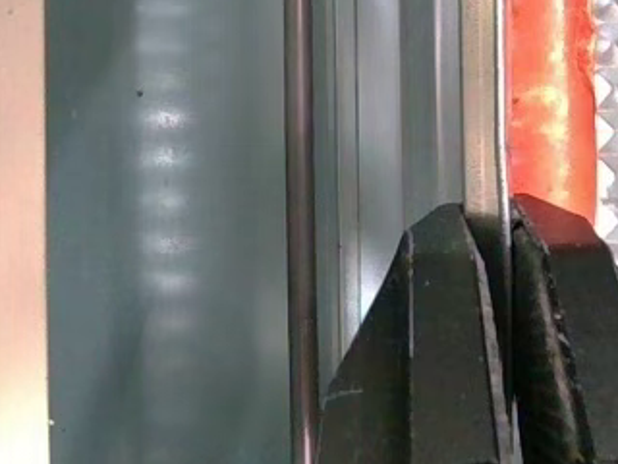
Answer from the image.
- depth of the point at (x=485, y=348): 6.6cm
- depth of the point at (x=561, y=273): 7.1cm
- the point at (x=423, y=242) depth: 7.9cm
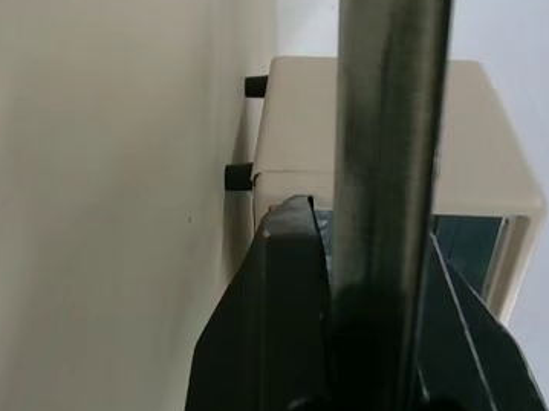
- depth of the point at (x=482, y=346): 6.4cm
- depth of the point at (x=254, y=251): 7.4cm
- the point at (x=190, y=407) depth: 6.4cm
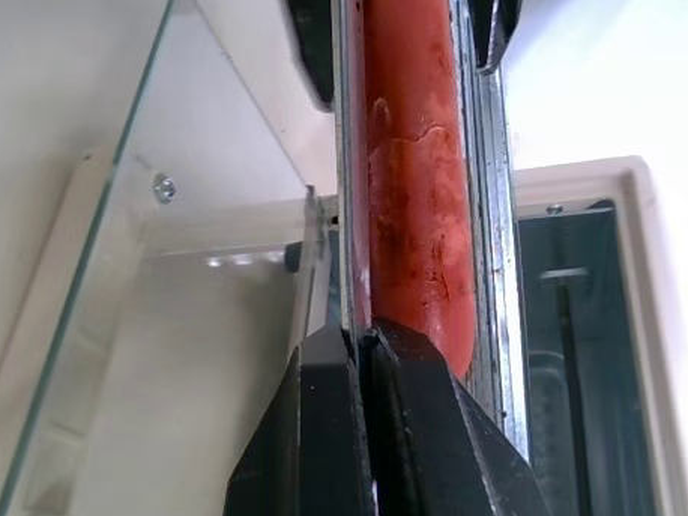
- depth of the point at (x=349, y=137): 10.9cm
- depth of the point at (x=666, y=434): 22.0cm
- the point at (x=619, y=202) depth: 26.7cm
